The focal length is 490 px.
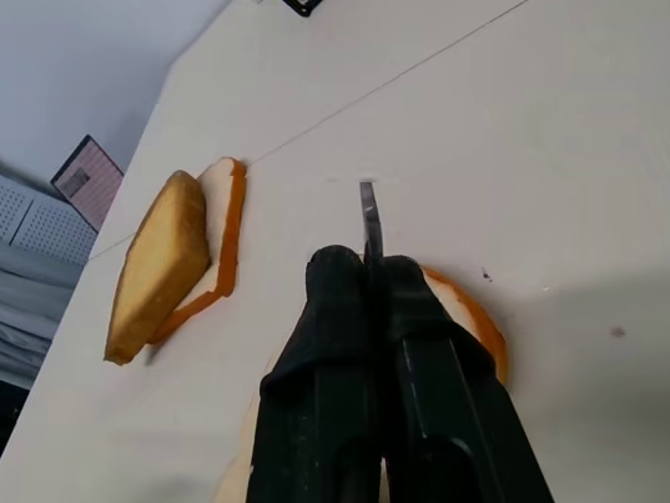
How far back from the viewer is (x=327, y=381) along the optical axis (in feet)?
0.20

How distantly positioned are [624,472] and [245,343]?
0.18 m

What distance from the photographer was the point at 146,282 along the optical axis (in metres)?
0.33

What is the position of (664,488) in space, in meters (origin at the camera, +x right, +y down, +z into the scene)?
(0.070, 0.050, 0.108)

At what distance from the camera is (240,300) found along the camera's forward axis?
0.945 ft

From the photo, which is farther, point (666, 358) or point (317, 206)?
point (317, 206)

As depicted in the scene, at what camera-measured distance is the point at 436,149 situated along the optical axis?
0.697ft

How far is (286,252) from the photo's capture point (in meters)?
0.27

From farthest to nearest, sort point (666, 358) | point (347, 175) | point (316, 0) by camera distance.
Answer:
1. point (316, 0)
2. point (347, 175)
3. point (666, 358)

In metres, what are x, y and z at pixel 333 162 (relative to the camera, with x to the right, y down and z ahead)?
(-0.001, -0.049, 0.274)

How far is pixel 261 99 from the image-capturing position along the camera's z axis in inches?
16.19

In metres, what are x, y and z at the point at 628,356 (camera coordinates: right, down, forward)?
(0.072, 0.026, 0.123)

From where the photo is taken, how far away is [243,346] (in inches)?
10.29

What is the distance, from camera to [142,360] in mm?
365

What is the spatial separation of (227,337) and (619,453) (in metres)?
0.21

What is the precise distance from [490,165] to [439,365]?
13.6cm

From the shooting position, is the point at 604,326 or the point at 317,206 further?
the point at 317,206

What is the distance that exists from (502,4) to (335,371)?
0.715 ft

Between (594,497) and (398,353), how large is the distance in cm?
8.3

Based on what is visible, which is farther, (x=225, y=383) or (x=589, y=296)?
(x=225, y=383)

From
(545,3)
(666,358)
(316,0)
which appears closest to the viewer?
(666,358)

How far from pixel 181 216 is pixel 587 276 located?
0.885 ft

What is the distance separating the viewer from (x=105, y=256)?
61.0cm
